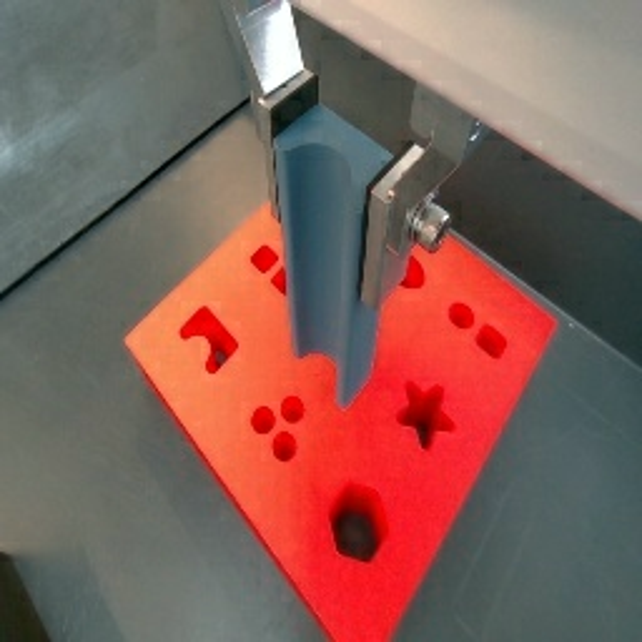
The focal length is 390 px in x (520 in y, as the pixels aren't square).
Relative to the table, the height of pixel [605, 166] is 25 centimeters.
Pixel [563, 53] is 26 centimeters above the table.
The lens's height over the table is 29 centimeters.
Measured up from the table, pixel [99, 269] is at 0 centimeters.
